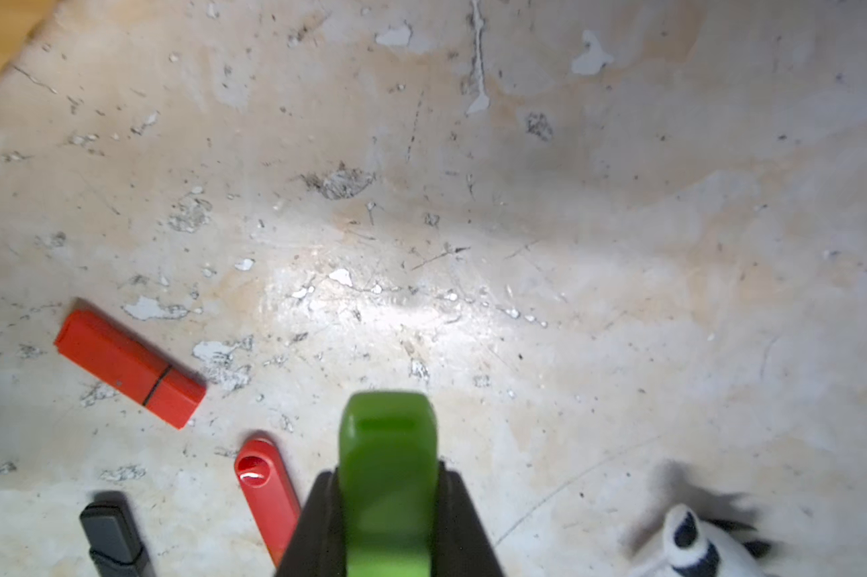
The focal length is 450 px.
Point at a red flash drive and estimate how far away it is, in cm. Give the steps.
Pixel: (92, 343)
Opposite edges: (64, 324), (194, 410)
Size in the image = √((194 - 64)² + (410 - 324)²) = 156 px
True size ≈ 5.4 cm
Distance = focal length · true size / size in the image = 450 · 5.4 / 156 = 15.6 cm
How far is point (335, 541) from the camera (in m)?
0.077
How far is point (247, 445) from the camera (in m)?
0.177
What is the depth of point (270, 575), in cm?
20.4
